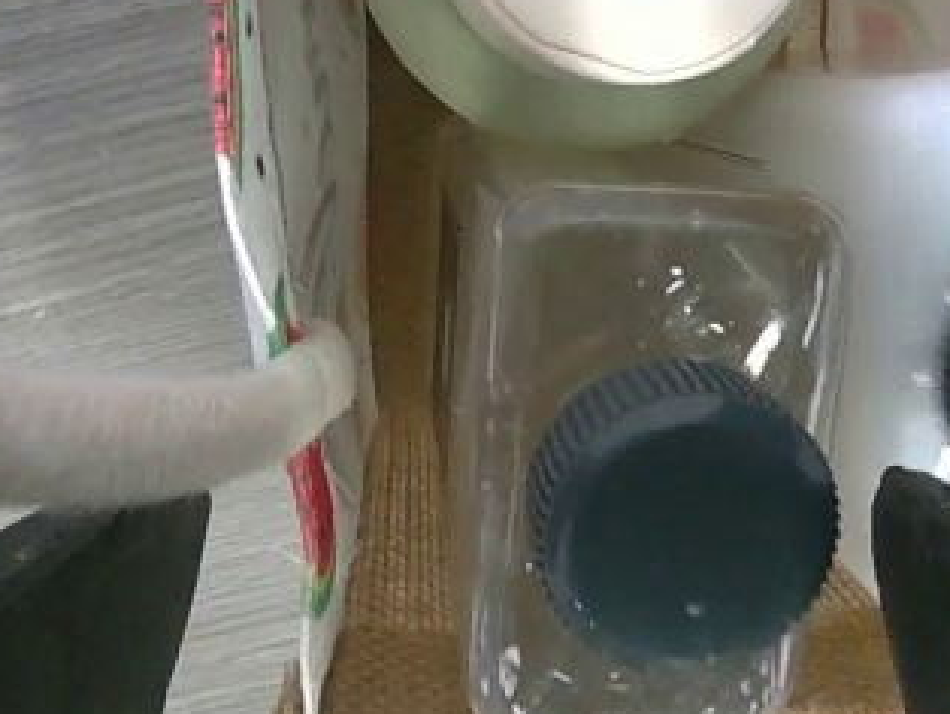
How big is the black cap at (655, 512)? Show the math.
Real size ≈ 3.4 cm
Endpoints: (533, 530), (833, 487)
Apparent size = √((833 − 533)² + (530 − 487)²) = 303 px
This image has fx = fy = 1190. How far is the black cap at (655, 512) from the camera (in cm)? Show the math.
Distance = focal length × real size / apparent size = 1190 × 3.4 / 303 = 13.4 cm
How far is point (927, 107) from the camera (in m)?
0.144
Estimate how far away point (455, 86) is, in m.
0.164
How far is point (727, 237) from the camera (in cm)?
14.4
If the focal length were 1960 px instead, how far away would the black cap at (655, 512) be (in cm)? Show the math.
Distance = focal length × real size / apparent size = 1960 × 3.4 / 303 = 22.0 cm
